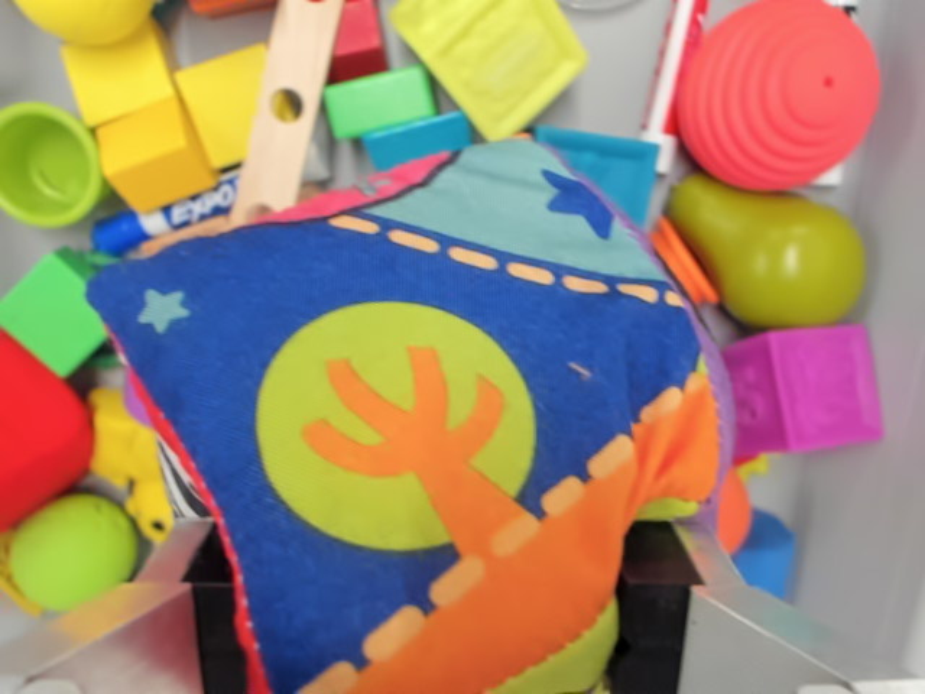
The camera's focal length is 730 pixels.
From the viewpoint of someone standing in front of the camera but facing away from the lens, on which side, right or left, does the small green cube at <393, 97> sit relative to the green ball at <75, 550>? Right
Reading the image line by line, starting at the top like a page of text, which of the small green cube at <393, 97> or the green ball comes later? The green ball
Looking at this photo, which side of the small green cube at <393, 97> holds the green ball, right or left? Left
